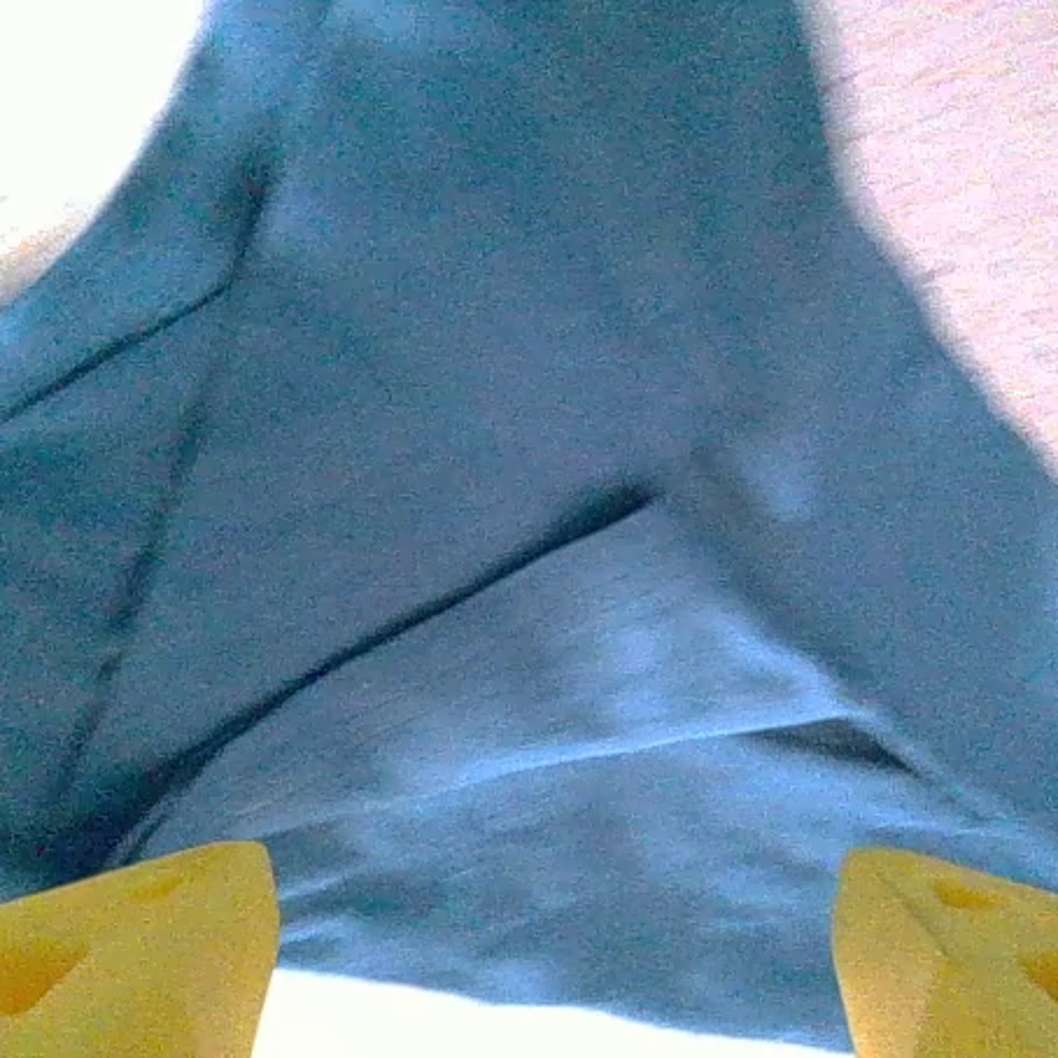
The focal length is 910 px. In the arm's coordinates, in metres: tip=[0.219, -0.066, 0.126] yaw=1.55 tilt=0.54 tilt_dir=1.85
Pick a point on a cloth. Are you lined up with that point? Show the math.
Cloth: pixel (476, 502)
Spot straight below the gripper: (277, 565)
Offset right in the picture ~ 0.047 m
Offset up in the picture ~ 0.008 m
Picture right, in the arm's axes = (cos(yaw), sin(yaw)) = (cos(1.55), sin(1.55)) = (0.021, 1.000)
Picture up, in the arm's axes = (-sin(yaw), cos(yaw)) = (-1.000, 0.021)
Move = offset right * picture right + offset up * picture up = 0.047 * (0.021, 1.000) + 0.008 * (-1.000, 0.021) = (-0.007, 0.047) m
Goal = tip + move = (0.219, -0.066) + (-0.007, 0.047) = (0.212, -0.019) m
Length of the move = sqrt((-0.007)**2 + 0.047**2) = 0.048 m
Lined up (within 0.02 m)? 0.048 >= 0.02, so no
